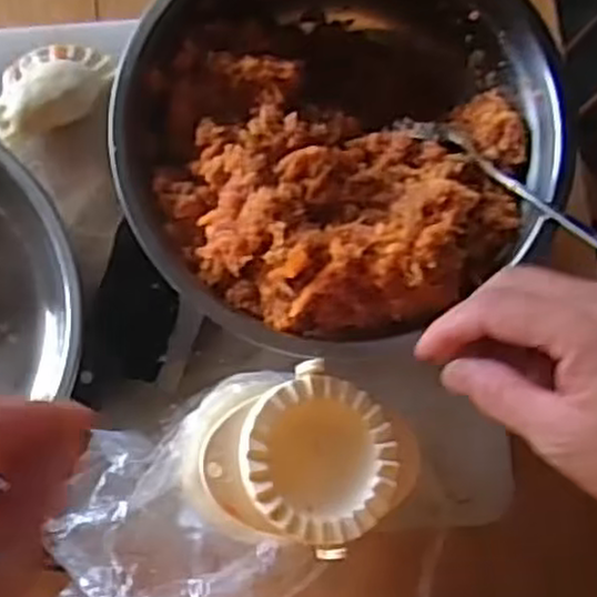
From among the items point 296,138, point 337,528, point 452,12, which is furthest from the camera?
point 452,12

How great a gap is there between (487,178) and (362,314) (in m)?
0.102

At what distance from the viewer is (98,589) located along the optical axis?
1.211 ft

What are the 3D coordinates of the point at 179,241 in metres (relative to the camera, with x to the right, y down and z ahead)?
(-0.060, -0.028, 0.413)

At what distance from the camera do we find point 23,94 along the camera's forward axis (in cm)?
45.4

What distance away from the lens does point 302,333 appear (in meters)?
0.397

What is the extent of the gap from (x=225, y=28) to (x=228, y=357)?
0.172 meters

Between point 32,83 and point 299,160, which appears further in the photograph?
point 32,83

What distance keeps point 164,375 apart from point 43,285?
0.274 ft

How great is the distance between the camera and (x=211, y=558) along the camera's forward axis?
1.259 feet

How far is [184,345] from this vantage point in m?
0.448

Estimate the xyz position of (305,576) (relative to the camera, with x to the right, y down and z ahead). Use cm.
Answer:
(0.4, 13.1, 38.2)

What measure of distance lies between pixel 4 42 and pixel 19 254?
13.5 cm

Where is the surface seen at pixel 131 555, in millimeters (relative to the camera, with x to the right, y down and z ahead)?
(-76, 117, 364)

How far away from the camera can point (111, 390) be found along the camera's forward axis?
1.442 ft

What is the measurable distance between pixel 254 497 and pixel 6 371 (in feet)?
0.548

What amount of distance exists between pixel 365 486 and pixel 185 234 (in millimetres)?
152

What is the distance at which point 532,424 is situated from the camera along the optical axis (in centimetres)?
32.8

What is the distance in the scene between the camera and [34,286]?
0.448 meters

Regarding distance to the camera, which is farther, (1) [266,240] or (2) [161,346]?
(2) [161,346]

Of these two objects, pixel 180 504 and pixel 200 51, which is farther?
pixel 200 51

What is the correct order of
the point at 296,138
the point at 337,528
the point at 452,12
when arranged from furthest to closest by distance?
the point at 452,12, the point at 296,138, the point at 337,528

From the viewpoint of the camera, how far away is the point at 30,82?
457 mm
